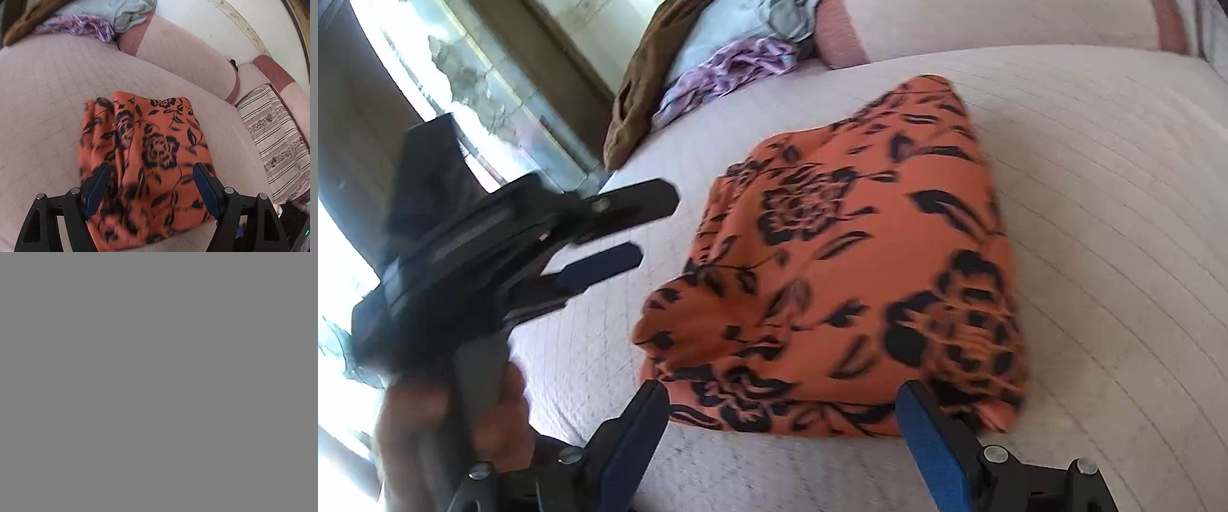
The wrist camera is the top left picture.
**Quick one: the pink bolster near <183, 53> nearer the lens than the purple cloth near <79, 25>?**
Nope.

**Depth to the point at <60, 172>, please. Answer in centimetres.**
16.3 cm.

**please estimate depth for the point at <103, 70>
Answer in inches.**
Depth: 13.7 in.

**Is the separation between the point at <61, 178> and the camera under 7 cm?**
Nope.

